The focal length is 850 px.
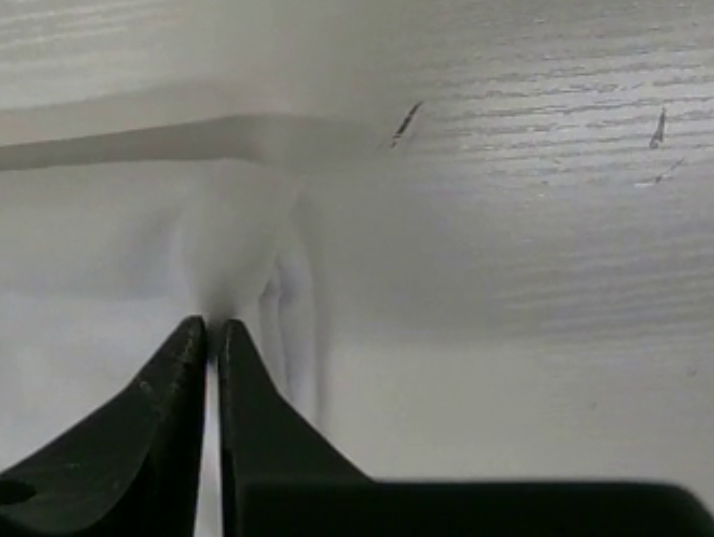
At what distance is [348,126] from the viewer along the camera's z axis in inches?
6.23

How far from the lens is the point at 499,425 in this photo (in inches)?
8.18

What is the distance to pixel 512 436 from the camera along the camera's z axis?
210 mm

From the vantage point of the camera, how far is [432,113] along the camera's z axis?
0.16m

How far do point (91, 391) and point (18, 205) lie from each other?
0.05 metres

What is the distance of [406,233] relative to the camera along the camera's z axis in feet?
0.57

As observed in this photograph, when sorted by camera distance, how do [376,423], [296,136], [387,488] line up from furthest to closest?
[376,423], [296,136], [387,488]

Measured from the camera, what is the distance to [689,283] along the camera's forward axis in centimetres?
18.6

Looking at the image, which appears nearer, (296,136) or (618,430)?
(296,136)

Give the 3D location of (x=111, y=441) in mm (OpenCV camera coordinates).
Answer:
(-27, 19, 90)

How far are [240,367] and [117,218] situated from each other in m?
0.06

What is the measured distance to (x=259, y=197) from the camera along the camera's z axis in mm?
164

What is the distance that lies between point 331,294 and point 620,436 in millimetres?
82

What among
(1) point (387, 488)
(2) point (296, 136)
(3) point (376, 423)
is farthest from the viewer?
(3) point (376, 423)

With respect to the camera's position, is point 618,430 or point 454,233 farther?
point 618,430

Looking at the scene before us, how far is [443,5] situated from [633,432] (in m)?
0.12

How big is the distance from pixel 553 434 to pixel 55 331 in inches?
4.67

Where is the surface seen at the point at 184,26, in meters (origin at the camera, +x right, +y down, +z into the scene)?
(-0.030, -0.042, 0.144)

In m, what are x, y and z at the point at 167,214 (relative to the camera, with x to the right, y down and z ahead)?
(-0.037, -0.010, 0.162)

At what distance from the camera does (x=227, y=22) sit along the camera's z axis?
5.68 inches

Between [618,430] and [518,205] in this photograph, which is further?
[618,430]

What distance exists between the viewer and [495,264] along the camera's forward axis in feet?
0.59

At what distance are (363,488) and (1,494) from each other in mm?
49
